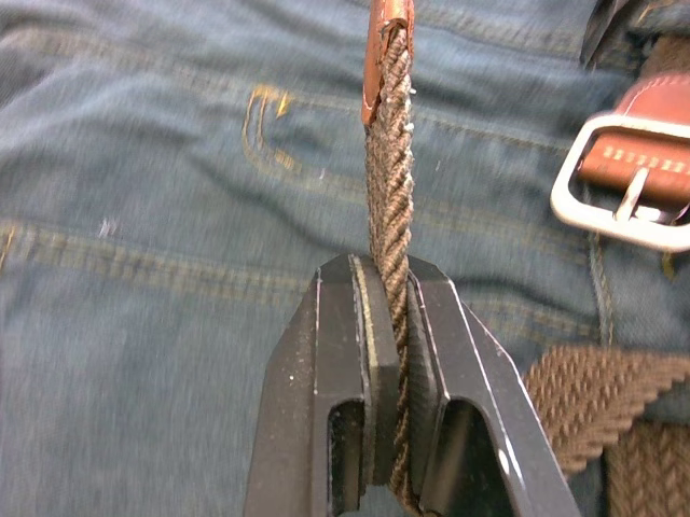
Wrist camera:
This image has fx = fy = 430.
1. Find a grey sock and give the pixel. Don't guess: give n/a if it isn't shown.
n/a
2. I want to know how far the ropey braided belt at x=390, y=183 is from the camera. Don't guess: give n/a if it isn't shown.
approximately 7.7 cm
